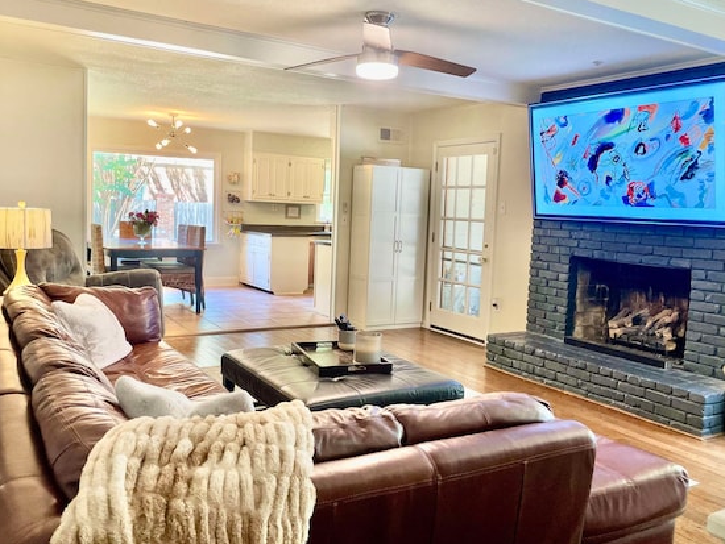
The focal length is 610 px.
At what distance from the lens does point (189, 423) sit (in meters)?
1.34

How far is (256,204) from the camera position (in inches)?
381

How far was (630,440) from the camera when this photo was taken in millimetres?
3743

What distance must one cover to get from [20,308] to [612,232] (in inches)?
160

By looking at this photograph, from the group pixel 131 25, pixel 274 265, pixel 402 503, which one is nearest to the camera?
pixel 402 503

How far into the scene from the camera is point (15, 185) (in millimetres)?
5011

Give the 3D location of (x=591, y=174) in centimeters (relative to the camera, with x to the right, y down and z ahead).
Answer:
(173, -74, 464)

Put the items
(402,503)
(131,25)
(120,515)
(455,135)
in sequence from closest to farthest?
1. (120,515)
2. (402,503)
3. (131,25)
4. (455,135)

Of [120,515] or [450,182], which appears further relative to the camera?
[450,182]

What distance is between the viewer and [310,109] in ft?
23.0

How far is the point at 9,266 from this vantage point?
4.38 meters

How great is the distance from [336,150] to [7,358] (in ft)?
16.0

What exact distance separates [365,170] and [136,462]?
5.53m

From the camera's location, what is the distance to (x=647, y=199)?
430cm

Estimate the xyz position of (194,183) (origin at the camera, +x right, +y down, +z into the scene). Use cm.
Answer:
(-258, -136, 936)

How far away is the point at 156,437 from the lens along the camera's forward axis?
1.26 metres

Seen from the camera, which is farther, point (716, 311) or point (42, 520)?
point (716, 311)

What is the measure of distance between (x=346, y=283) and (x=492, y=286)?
1.65m

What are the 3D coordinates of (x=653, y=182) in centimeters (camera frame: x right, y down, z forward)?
(200, -62, 423)

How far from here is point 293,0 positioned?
3.37 meters

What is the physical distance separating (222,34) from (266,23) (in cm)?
37

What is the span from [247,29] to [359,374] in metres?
2.38

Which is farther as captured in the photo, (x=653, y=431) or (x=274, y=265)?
(x=274, y=265)
